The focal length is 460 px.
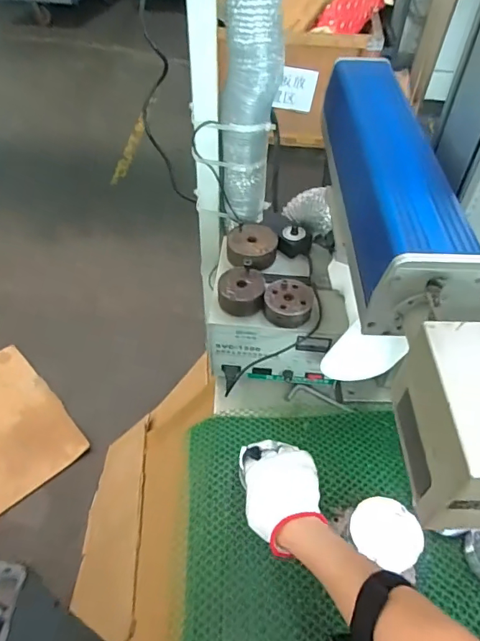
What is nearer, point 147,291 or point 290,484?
point 290,484

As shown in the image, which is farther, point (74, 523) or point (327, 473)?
point (74, 523)

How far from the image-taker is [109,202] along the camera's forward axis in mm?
2368

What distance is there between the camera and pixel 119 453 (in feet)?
4.40

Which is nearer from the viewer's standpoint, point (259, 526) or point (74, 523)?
point (259, 526)

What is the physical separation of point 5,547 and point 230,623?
1.02 metres

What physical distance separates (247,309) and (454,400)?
0.41m

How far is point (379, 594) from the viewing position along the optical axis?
0.37 metres

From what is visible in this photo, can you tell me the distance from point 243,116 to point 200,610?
0.67 meters

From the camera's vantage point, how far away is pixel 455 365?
30.1 centimetres

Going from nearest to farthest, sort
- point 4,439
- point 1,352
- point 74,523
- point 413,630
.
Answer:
point 413,630 → point 74,523 → point 4,439 → point 1,352

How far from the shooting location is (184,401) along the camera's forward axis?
1.17 m

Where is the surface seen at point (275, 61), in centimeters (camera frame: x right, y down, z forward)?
(4.8, -35.7, 63.4)

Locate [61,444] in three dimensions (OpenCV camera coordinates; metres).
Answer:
(-0.572, 0.397, 1.472)

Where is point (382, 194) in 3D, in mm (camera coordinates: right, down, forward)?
(139, -122, 447)

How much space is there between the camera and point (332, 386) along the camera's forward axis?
2.511 ft

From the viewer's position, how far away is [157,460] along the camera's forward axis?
114.0 cm

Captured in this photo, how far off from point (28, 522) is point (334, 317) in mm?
1154

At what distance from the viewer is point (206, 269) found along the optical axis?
0.88 m

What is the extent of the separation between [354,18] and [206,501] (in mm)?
2496

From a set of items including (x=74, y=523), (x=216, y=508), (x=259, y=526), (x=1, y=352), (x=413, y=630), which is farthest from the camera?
(x=1, y=352)

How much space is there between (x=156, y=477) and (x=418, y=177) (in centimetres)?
91.0

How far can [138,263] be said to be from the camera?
1.85 metres
